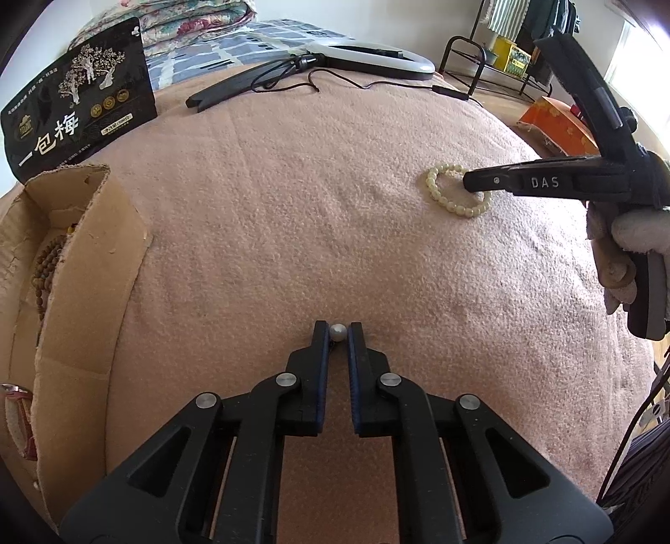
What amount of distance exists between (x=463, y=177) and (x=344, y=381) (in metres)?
0.187

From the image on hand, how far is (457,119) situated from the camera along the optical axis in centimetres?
27.7

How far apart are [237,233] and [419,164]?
16.1cm

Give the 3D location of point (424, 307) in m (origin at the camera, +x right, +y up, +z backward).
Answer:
(0.050, -0.024, -0.139)

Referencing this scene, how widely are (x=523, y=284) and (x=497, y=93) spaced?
2.317 meters

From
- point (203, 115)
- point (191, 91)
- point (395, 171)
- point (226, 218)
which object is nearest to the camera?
point (226, 218)

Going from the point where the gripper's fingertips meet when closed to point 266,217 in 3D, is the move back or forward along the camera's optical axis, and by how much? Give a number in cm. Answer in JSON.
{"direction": "forward", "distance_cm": 3.0}

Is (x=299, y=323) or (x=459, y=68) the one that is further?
(x=459, y=68)

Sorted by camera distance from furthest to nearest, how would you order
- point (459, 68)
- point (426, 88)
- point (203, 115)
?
1. point (459, 68)
2. point (426, 88)
3. point (203, 115)

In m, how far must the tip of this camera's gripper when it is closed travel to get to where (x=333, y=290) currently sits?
0.022

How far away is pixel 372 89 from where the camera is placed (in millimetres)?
293

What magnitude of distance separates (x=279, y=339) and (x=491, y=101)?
2021 mm

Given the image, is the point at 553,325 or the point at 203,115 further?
the point at 203,115

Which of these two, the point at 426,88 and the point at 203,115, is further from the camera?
the point at 426,88

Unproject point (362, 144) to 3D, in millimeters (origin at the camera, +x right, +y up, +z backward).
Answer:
(24, 107, -212)

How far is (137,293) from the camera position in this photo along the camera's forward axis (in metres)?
0.122

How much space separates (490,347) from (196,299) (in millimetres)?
173

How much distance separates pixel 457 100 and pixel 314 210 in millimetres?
350

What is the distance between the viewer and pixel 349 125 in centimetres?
22.9

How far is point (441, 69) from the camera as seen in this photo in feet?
4.443

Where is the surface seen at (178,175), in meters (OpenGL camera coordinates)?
(-0.129, 0.073, -0.174)

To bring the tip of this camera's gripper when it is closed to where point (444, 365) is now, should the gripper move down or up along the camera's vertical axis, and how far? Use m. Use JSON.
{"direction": "down", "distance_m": 0.020}

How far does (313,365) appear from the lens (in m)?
0.089

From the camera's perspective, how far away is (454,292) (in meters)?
0.146

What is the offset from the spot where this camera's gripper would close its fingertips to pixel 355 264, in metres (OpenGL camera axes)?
(0.011, 0.034, -0.018)

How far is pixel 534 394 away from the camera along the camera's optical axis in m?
0.115

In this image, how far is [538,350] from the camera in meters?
0.131
